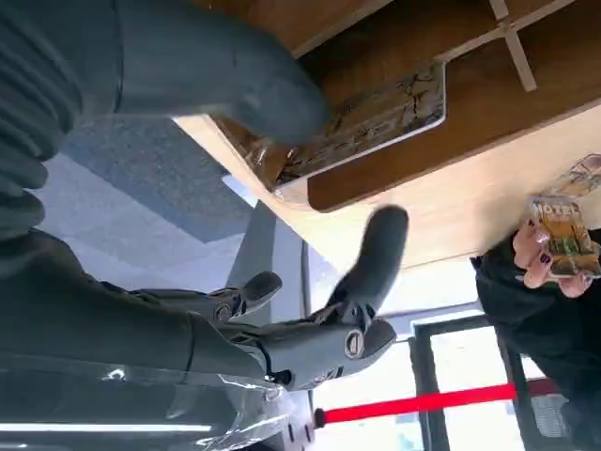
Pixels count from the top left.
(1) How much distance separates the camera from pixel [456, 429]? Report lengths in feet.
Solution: approx. 10.3 feet
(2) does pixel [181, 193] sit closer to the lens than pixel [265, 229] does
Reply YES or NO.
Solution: NO
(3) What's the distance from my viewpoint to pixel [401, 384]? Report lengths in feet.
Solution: approx. 11.7 feet
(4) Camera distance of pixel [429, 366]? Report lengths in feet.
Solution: approx. 11.6 feet
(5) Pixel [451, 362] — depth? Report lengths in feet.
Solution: approx. 11.5 feet
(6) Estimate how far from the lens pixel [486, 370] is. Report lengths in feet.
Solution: approx. 11.0 feet
